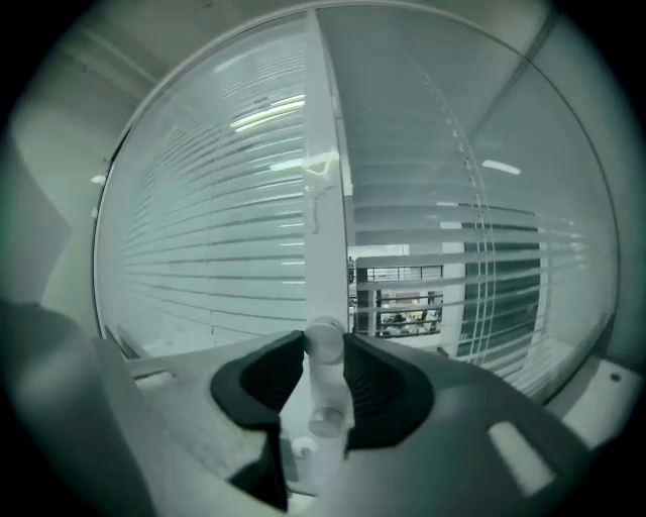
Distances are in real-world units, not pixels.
Pixel 362,122 lies at a distance from pixel 343,231 of about 13.8 cm.
Straight-line distance, the white post near 325,201 to pixel 308,265: 5.4 cm.
The distance between the lens and the white post near 325,201 is 12.1 cm.
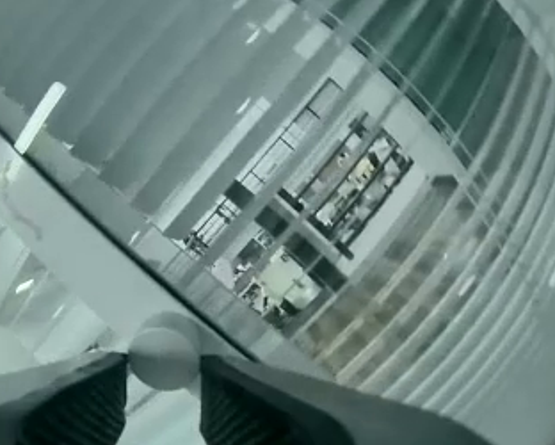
Pixel 267,180 lies at a distance from pixel 361,93 of about 6.5 cm.
Straight-line distance, the small white round knob near 166,351 to pixel 319,403: 7.0 cm.
The distance between the lens and the small white round knob near 166,351 is 10.5 cm.
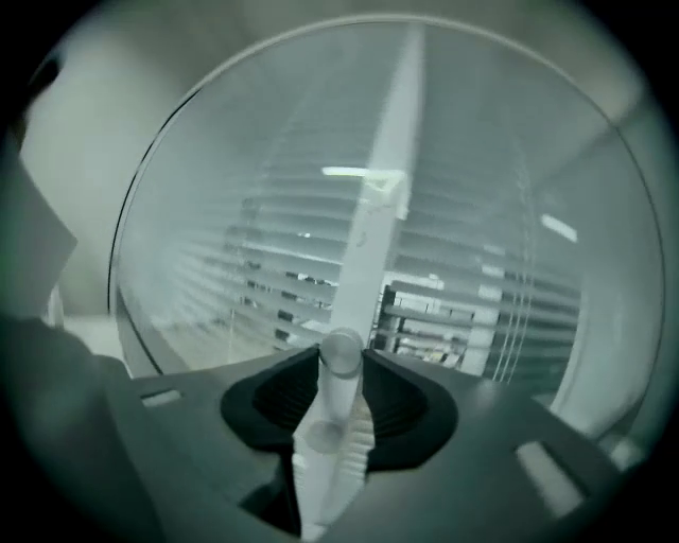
Pixel 397,340 lies at a distance from pixel 318,245 of about 11.9 cm.
Straight-line distance, pixel 314,153 to pixel 276,127: 11.6 cm.
The distance between the lens and pixel 314,258 is 16.3 cm.
